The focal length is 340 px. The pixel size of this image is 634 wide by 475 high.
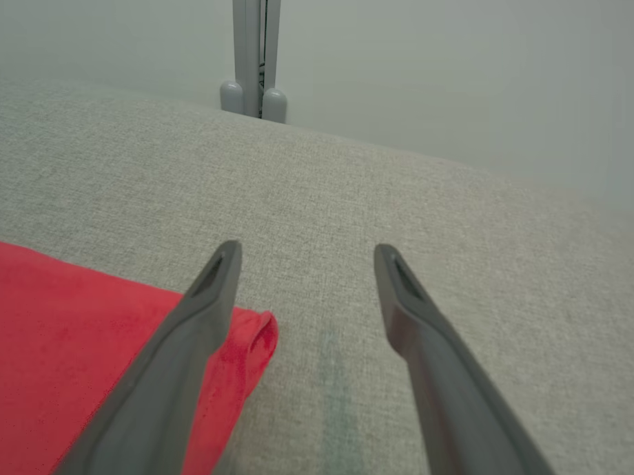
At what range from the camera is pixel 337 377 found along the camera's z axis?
140mm

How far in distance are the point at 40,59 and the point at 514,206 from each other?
74.8 centimetres

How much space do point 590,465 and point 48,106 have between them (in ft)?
1.23

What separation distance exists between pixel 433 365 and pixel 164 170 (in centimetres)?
19.2

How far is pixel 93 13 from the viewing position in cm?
47.7

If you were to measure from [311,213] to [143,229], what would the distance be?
92 mm

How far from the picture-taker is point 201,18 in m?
0.46

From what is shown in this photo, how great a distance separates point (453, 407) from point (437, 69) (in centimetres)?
50.3

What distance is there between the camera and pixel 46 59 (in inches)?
21.49

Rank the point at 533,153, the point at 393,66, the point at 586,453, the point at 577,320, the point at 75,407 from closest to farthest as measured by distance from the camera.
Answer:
the point at 75,407
the point at 586,453
the point at 577,320
the point at 393,66
the point at 533,153

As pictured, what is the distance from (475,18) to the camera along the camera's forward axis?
16.12 inches

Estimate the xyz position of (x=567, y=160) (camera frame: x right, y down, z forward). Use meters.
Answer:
(0.398, -0.122, 0.528)

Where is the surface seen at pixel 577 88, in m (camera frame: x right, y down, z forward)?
(0.354, -0.203, 0.446)

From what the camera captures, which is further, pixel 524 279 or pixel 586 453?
pixel 524 279

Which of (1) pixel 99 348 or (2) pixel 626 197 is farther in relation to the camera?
(2) pixel 626 197

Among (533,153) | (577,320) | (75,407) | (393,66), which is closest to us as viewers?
(75,407)

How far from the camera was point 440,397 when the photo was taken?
64mm

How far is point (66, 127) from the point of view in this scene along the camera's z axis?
0.22 meters

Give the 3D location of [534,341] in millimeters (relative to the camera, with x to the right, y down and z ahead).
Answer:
(109, 52, 169)

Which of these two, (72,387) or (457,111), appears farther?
(457,111)

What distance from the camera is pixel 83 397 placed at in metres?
0.11

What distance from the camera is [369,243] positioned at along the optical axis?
0.19 meters

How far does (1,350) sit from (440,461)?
152mm
